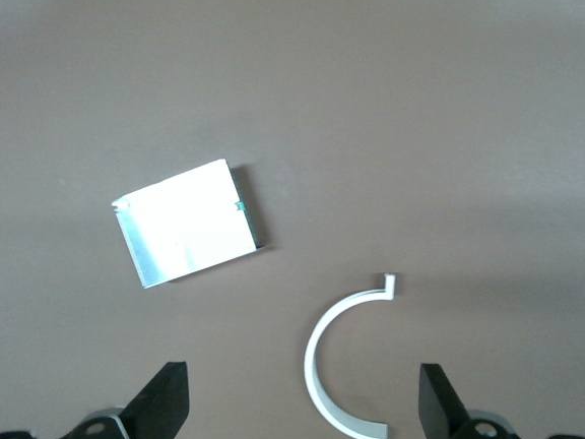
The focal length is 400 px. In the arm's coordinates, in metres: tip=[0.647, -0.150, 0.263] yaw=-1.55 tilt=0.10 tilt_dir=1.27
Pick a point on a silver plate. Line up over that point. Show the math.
Silver plate: pixel (188, 225)
Going straight down, the gripper lands at: (342, 278)
Gap right in the picture ~ -0.155 m
Gap up in the picture ~ 0.063 m
Picture right, in the arm's axes = (cos(yaw), sin(yaw)) = (cos(-1.55), sin(-1.55)) = (0.021, -1.000)
Picture up, in the arm's axes = (-sin(yaw), cos(yaw)) = (1.000, 0.021)
Move = gap right * picture right + gap up * picture up = -0.155 * (0.021, -1.000) + 0.063 * (1.000, 0.021) = (0.060, 0.156) m
Goal = tip + move = (0.647, -0.150) + (0.060, 0.156) = (0.707, 0.006) m
Length of the move = sqrt(0.060**2 + 0.156**2) = 0.167 m
Lined up before moving (within 0.02 m)? 0.167 >= 0.02, so no
